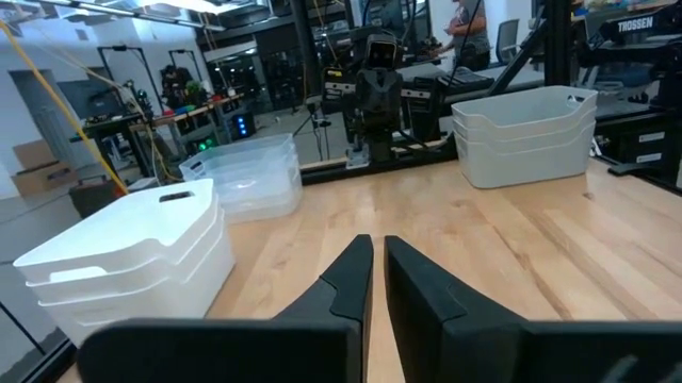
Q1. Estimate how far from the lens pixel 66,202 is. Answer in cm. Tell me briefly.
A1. Approximately 422.7 cm.

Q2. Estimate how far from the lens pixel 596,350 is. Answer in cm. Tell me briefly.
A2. Approximately 3.5 cm.

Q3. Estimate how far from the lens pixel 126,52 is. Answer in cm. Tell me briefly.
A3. Approximately 413.7 cm.

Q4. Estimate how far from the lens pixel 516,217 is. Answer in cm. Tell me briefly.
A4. Approximately 45.9 cm.

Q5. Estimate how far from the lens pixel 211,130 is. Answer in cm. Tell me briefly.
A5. Approximately 438.3 cm.

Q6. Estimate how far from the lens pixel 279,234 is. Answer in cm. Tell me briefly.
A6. Approximately 56.9 cm.

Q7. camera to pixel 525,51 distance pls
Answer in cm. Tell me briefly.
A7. Roughly 66.7 cm.

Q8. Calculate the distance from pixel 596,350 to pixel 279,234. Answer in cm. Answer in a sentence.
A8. I get 55.2 cm.

